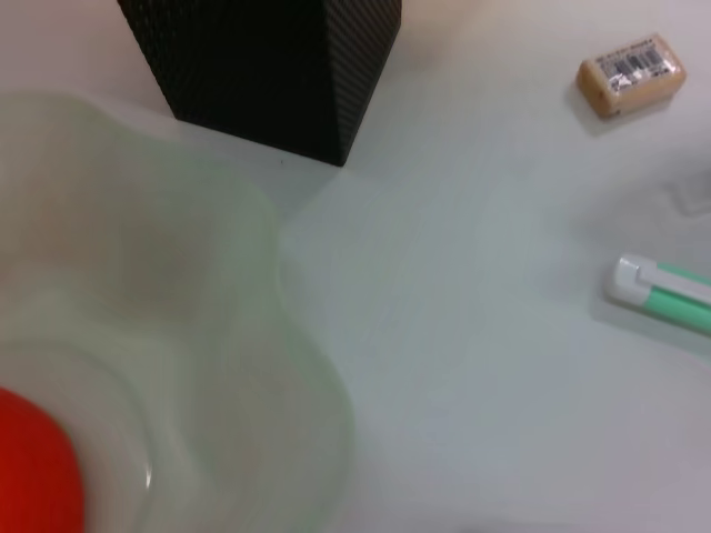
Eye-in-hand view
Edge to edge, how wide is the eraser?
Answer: The real-world width of the eraser is close to 25 mm.
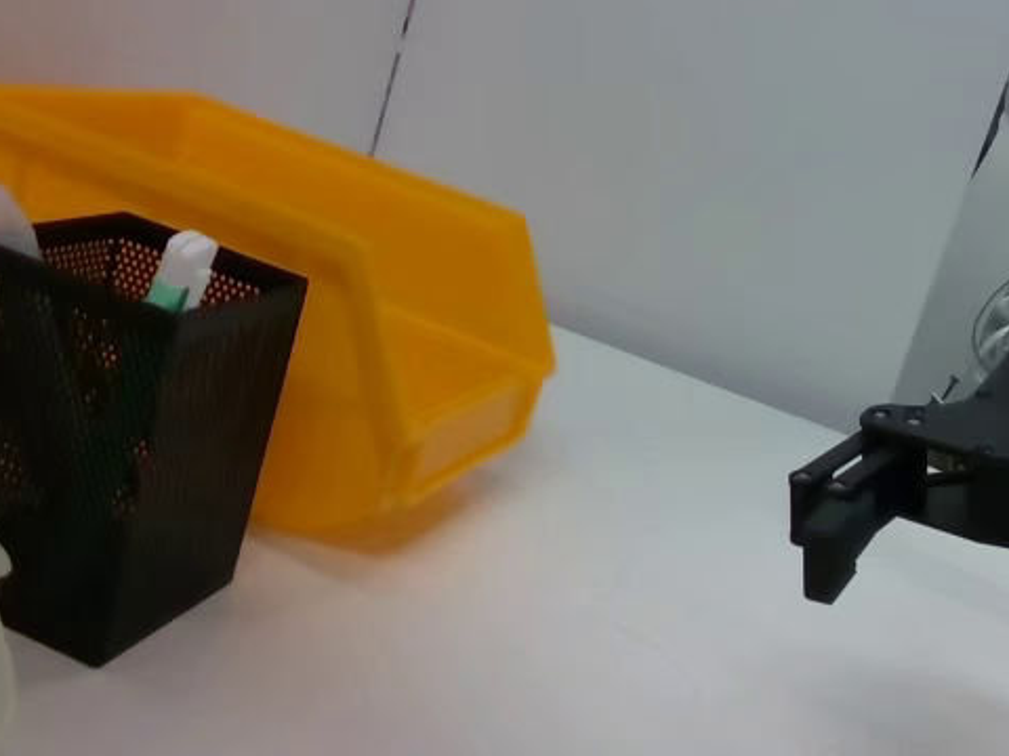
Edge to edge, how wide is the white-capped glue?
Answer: The real-world width of the white-capped glue is close to 14 mm.
